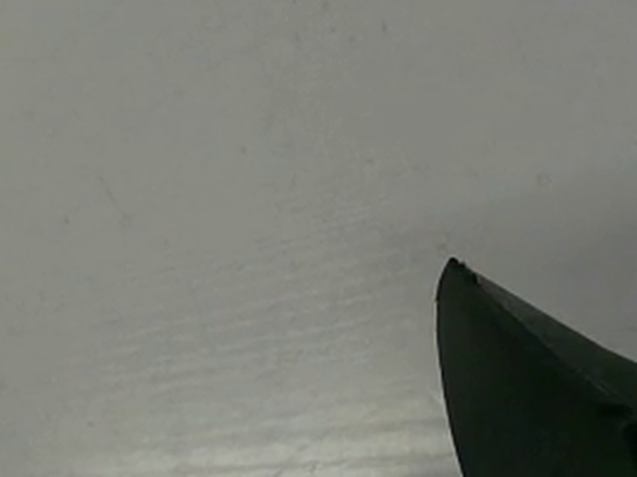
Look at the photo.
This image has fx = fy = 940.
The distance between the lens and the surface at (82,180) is 30.6 centimetres.
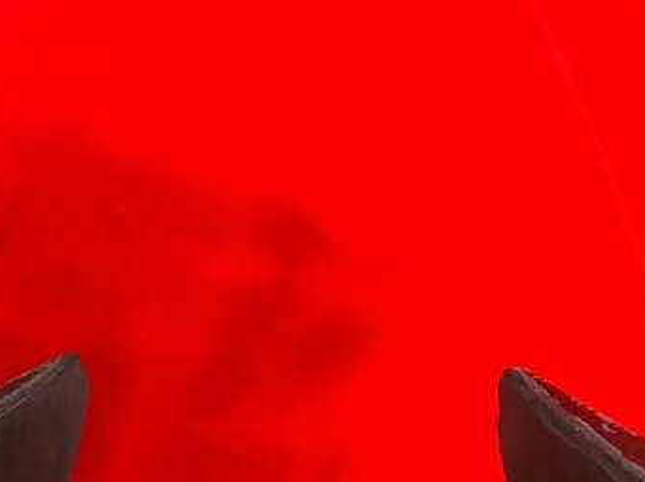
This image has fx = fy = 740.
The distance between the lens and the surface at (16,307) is 17.6 centimetres.
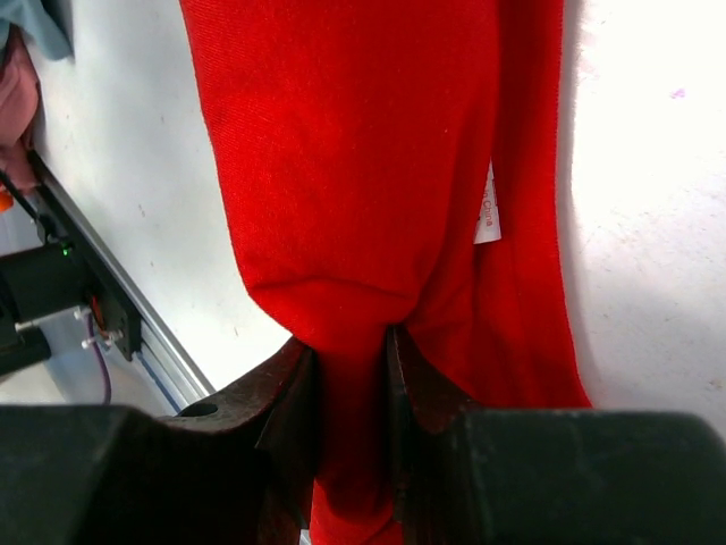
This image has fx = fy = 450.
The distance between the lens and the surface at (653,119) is 9.7 centimetres.
